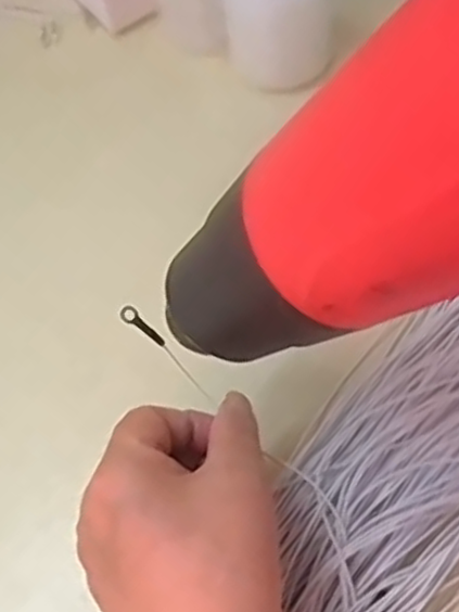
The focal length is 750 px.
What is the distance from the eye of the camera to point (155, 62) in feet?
1.661

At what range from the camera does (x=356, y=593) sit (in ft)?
0.926

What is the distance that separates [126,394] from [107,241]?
0.100 m

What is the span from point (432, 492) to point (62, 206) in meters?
0.270

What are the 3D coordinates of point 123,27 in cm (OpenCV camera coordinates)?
(-6.8, -17.9, 51.4)

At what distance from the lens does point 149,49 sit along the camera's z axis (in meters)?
0.511

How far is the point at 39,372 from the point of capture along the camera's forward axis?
39.4 cm

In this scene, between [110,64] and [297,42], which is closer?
[297,42]

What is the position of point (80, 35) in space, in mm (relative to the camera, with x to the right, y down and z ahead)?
(-98, -179, 530)

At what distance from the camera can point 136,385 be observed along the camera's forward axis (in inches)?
15.02

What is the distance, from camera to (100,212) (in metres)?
0.450

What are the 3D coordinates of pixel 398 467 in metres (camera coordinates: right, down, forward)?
(0.072, 0.069, 0.311)

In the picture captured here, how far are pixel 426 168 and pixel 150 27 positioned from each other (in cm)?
39.1

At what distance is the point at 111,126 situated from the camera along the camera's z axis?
48.7 cm

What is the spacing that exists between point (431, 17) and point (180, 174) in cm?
30.8

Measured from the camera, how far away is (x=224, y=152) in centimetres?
46.2

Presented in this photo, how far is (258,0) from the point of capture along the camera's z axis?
436mm

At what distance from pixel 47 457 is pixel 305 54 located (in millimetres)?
271

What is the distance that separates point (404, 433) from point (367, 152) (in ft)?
0.577
